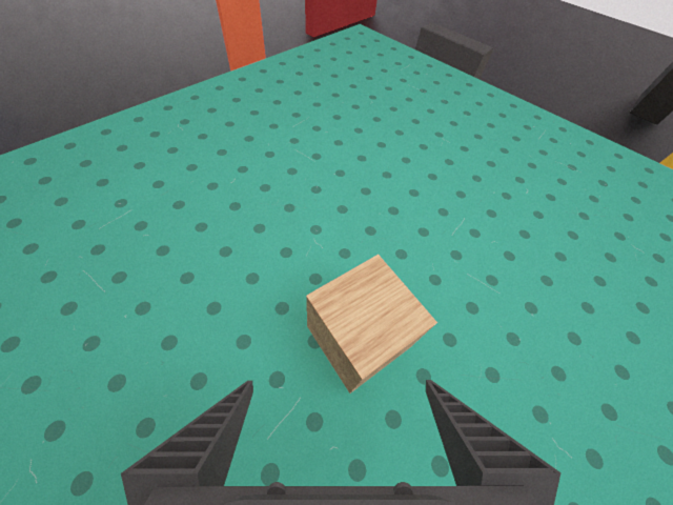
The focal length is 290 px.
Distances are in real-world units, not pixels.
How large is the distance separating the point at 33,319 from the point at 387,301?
0.240m

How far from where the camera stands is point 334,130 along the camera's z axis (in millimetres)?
340

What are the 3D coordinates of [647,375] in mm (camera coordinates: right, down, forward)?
(226, 89, 211)

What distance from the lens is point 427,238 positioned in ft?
0.865

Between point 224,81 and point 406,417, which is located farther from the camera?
point 224,81

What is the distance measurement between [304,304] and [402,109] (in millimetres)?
294

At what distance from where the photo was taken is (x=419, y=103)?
387 mm

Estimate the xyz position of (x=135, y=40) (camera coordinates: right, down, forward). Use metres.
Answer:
(-1.320, -1.389, 1.900)

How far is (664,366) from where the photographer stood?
0.707ft

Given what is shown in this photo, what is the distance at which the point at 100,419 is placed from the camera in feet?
0.561

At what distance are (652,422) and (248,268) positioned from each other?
302 millimetres

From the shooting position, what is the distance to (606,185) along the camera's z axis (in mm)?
324

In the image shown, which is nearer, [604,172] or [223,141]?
[223,141]

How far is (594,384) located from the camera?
0.204 metres

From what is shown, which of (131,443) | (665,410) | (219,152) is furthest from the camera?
(219,152)

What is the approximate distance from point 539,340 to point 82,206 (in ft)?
1.284

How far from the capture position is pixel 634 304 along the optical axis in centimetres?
24.3
